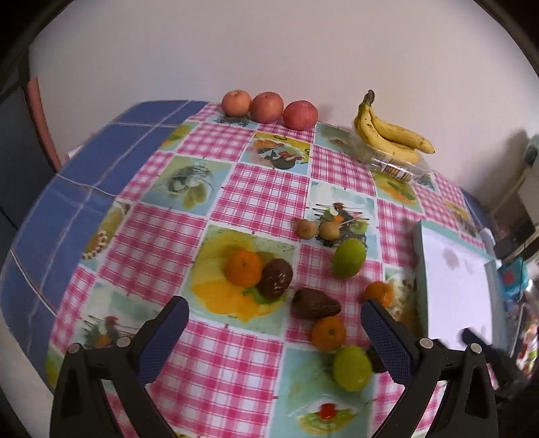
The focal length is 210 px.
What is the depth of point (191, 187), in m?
0.289
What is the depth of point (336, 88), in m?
0.390
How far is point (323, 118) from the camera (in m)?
0.466
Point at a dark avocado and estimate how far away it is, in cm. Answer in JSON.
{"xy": [275, 278], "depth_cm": 20.3}
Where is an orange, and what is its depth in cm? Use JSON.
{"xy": [243, 267], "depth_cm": 20.3}
